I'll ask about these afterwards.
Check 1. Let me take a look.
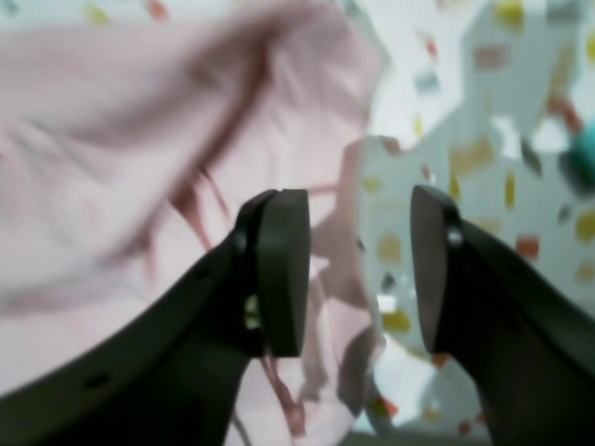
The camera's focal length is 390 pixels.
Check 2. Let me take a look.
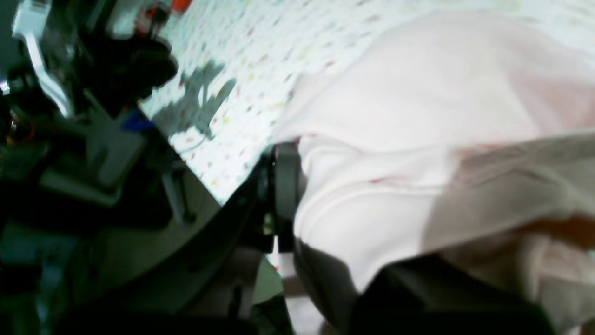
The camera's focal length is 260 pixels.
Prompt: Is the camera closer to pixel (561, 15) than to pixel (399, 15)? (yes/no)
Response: yes

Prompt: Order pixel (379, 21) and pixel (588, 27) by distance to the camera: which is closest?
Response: pixel (588, 27)

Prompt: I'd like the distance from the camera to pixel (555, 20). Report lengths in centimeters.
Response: ~22 cm

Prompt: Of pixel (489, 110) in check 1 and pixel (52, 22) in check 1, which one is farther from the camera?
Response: pixel (52, 22) in check 1

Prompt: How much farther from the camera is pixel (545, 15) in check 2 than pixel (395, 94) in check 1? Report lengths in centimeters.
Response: 7 cm

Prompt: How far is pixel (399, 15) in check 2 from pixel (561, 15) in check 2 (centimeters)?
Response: ~16 cm

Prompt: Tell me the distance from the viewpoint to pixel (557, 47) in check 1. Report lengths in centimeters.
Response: ~13 cm

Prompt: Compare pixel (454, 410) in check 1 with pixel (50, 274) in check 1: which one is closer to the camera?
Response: pixel (454, 410) in check 1

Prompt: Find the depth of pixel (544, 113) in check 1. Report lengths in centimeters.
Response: ~13 cm

